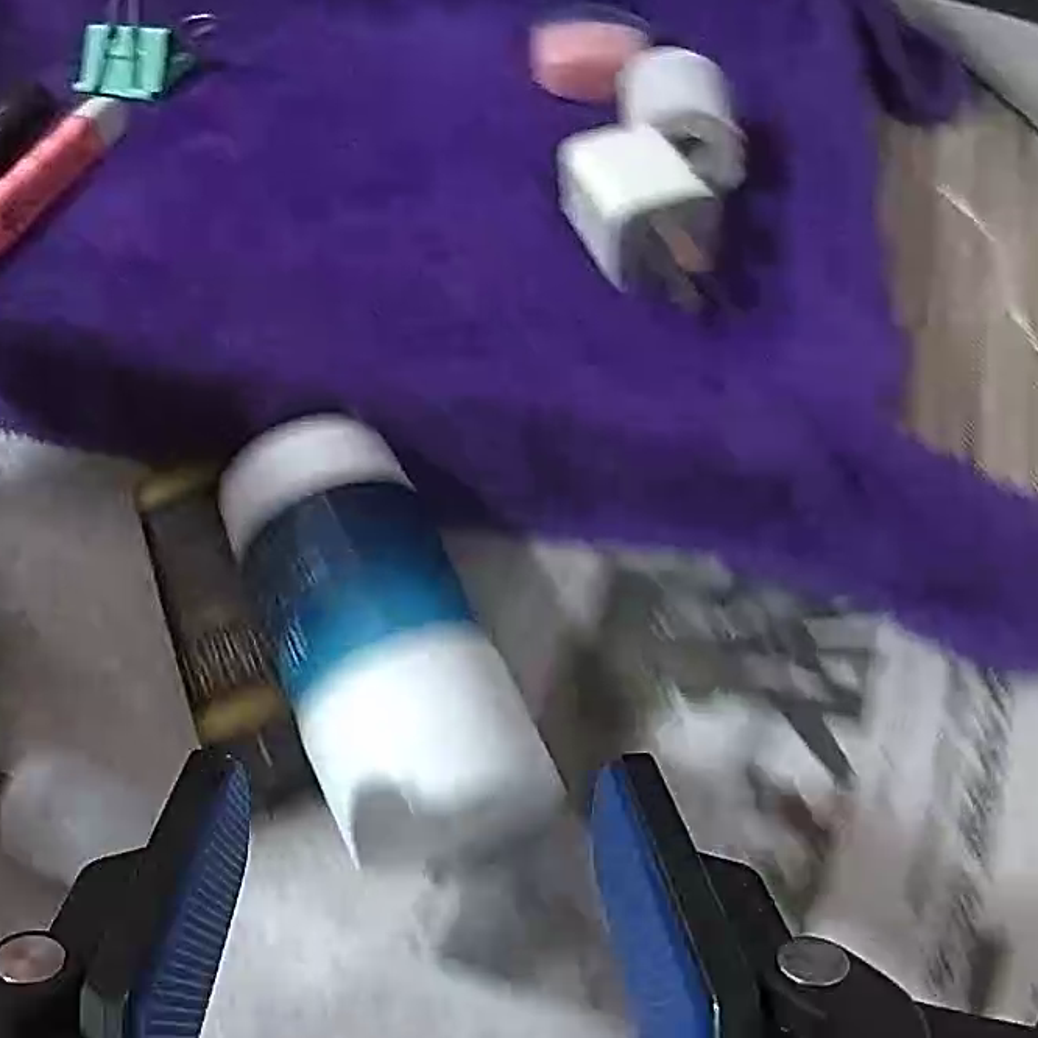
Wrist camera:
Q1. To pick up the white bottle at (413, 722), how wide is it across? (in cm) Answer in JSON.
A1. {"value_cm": 3.3}

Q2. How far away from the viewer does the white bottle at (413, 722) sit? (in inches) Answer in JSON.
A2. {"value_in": 5.5}

